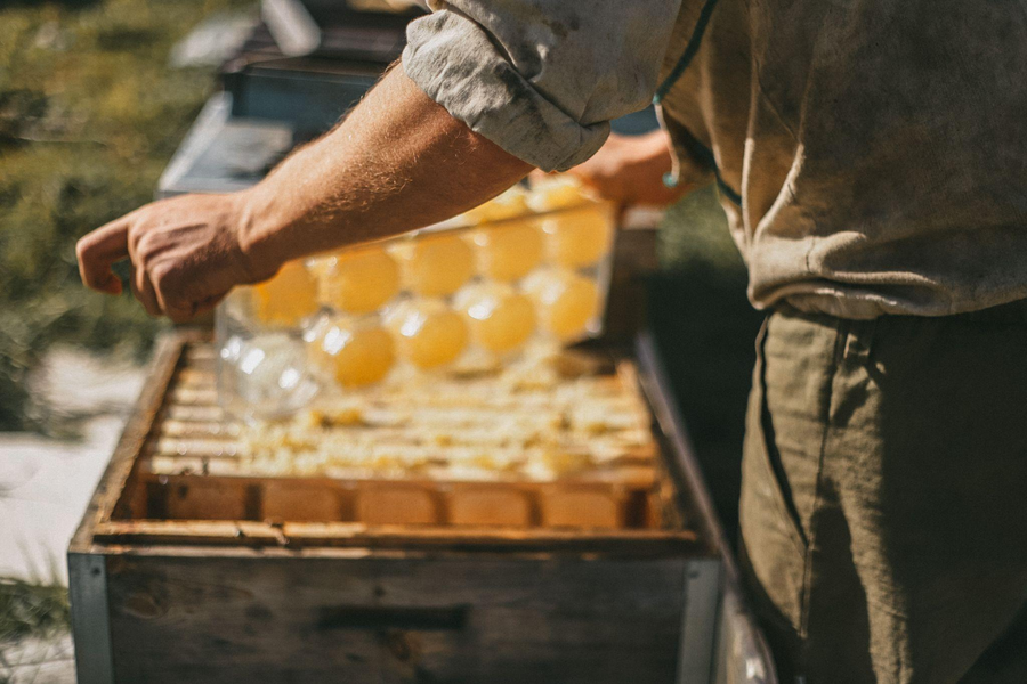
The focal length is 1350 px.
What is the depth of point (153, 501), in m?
1.09
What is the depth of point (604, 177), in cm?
120.0
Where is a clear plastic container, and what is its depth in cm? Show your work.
Location: (421, 300)
Endpoints: (219, 365), (613, 238)
Size in the image = sqrt((613 - 219)**2 + (365 - 238)**2) = 414 px
Real size ~ 38.0 cm
Depth = focal length * real size / size in the image = 1350 * 38.0 / 414 = 123.9 cm
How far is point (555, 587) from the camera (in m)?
1.00
